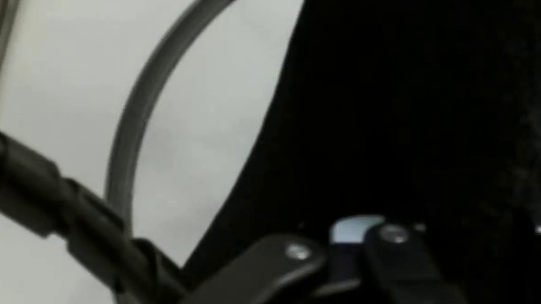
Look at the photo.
Estimate the distance from the camera to the point at (149, 201).

9.3 inches

Guess how far the point at (259, 33) is from the lens.

9.3 inches

Let me know the depth of the point at (198, 207).

9.4 inches

distance from camera to the point at (184, 2)?

9.0 inches

Is the point at (194, 176) less than 20 inches out from the lens? Yes or no?

yes

Seen from the camera, which is farther off, the point at (352, 228) or the point at (290, 268)?

the point at (352, 228)

